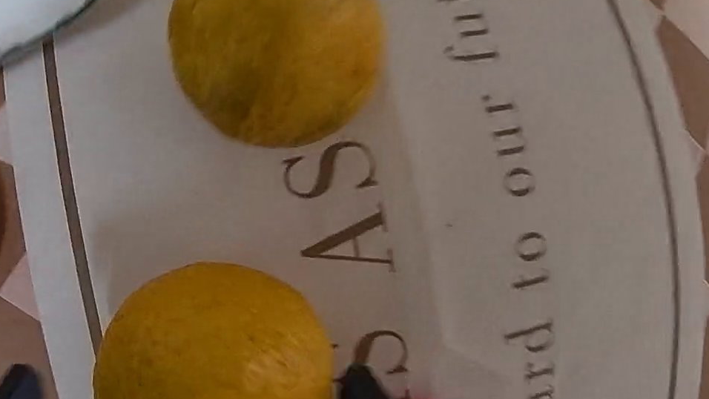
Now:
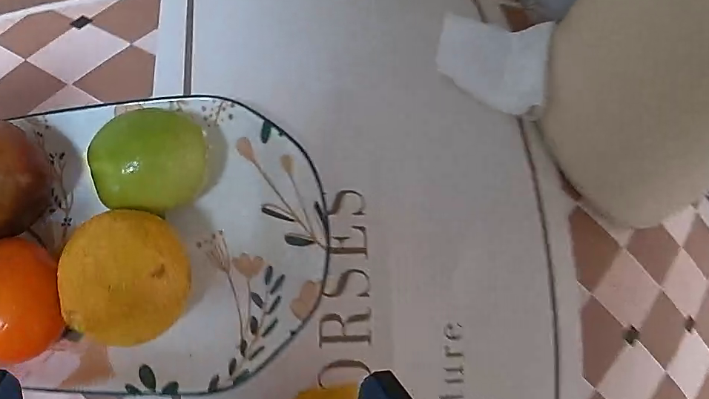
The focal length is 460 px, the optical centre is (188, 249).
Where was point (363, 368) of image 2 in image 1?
out of view
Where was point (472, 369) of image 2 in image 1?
out of view
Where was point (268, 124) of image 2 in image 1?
out of view
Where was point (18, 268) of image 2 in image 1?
out of view
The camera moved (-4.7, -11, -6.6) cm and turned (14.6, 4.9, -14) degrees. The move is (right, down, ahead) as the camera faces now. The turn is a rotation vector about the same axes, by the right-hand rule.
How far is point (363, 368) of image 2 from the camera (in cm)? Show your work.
In image 1: out of view, so can't triangulate
Estimated depth ≈ 22.2 cm
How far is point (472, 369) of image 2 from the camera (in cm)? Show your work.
In image 1: out of view, so can't triangulate
Estimated depth ≈ 21.1 cm
